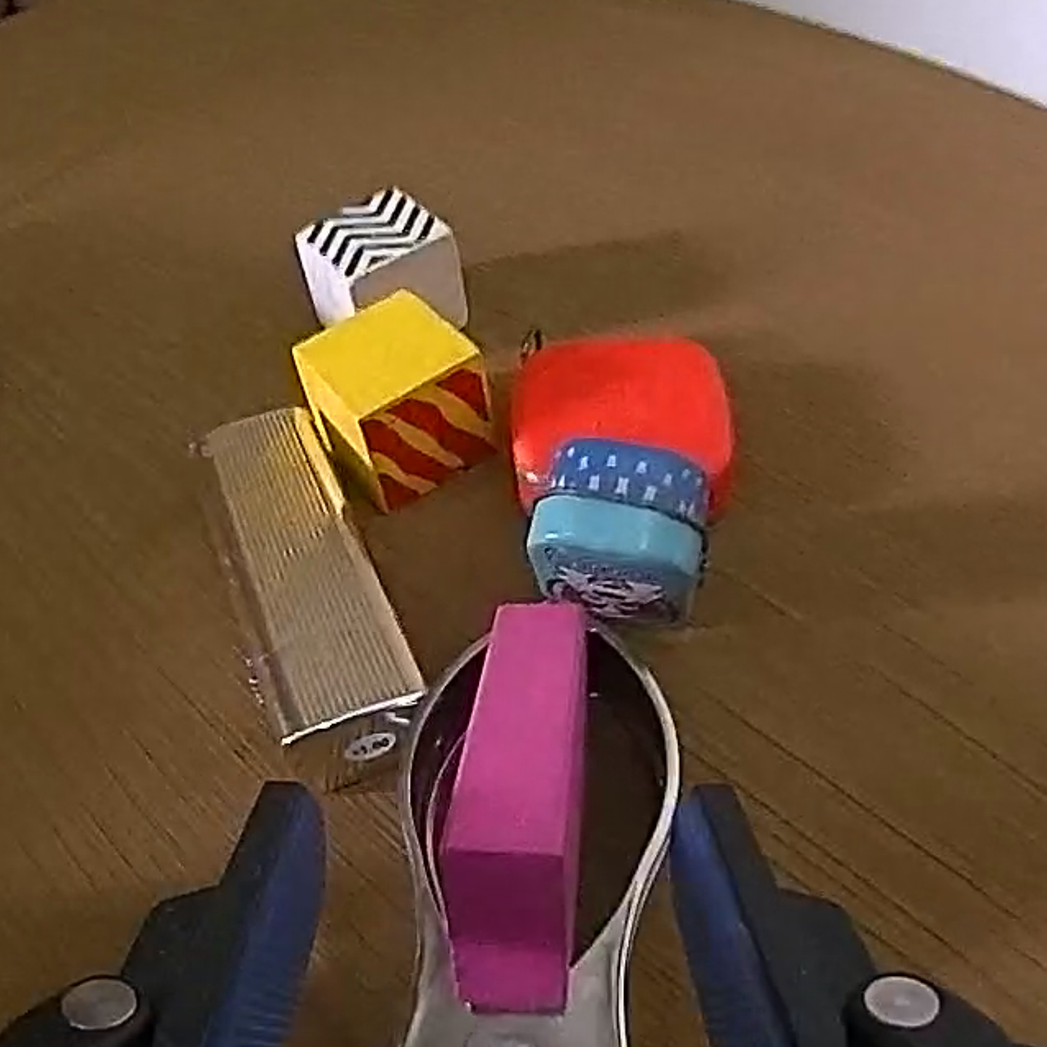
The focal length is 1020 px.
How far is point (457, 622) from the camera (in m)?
0.200
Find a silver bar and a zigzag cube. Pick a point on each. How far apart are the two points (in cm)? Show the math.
Silver bar: at (320, 586), depth ~ 19.0 cm
Zigzag cube: at (378, 250), depth ~ 23.3 cm
Offset in the image plane ~ 7.9 cm
Depth offset = 23.3 - 19.0 = 4.3 cm
Total distance = sqrt(offset in the image plane**2 + depth offset**2) = sqrt(7.9**2 + 4.3**2) = 9.0 cm
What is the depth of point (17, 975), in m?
0.163
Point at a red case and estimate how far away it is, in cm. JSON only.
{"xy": [624, 414], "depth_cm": 20.0}
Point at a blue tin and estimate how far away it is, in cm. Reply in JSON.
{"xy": [616, 553], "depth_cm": 17.3}
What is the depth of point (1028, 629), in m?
0.180
